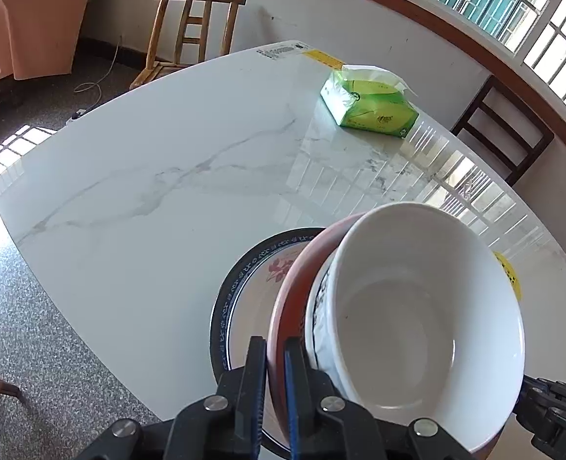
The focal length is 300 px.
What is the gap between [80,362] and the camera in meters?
0.695

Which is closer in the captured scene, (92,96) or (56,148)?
(56,148)

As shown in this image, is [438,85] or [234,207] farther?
[438,85]

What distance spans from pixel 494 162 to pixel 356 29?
735mm

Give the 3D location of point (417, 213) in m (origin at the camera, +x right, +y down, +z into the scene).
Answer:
(0.067, -0.009, 0.141)

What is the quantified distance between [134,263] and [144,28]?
188.7 centimetres

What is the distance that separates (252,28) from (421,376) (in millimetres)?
1434

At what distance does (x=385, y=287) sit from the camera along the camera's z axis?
0.157 meters

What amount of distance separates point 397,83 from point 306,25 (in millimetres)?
878

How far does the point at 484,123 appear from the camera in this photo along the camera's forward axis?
0.889m

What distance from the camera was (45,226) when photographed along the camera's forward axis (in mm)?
221

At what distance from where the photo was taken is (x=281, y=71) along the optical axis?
49.0 centimetres

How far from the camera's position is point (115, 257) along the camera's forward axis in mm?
226

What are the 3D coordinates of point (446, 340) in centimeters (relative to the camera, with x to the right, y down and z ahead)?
(10.0, 6.4, 15.2)

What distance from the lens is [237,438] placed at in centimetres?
6.2

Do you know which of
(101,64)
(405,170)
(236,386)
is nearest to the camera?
(236,386)

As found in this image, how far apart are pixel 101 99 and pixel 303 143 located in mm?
1633

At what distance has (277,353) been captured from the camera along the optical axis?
0.109 meters

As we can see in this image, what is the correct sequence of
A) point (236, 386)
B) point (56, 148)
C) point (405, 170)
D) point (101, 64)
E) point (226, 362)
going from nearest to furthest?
point (236, 386) < point (226, 362) < point (56, 148) < point (405, 170) < point (101, 64)

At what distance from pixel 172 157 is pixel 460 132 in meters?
1.080

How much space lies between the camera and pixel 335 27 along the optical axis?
975 millimetres

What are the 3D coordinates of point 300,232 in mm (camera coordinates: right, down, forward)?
(15, 2, 248)
